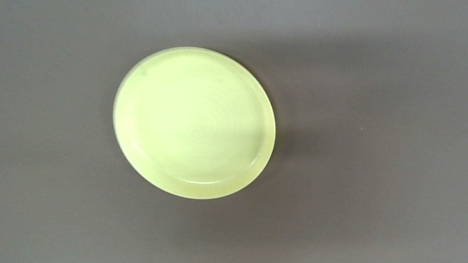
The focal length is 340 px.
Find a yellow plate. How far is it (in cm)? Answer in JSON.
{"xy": [194, 119], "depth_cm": 40.1}
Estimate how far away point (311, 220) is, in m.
0.462
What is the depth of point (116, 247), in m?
0.478
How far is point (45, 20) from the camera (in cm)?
35.7
